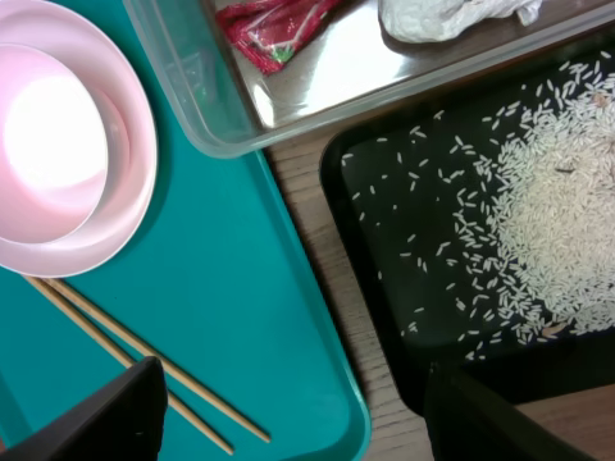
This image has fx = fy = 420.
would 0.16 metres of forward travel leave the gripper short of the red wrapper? yes
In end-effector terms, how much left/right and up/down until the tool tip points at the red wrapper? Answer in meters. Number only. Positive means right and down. -0.016, -0.079
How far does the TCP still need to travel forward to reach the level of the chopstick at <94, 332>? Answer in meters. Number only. 0.188
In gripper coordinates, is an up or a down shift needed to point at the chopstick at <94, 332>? down
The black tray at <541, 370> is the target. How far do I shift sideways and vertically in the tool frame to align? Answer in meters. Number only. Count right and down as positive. 0.156, 0.119
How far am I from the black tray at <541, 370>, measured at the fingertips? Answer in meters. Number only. 0.235
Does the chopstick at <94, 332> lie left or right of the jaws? left
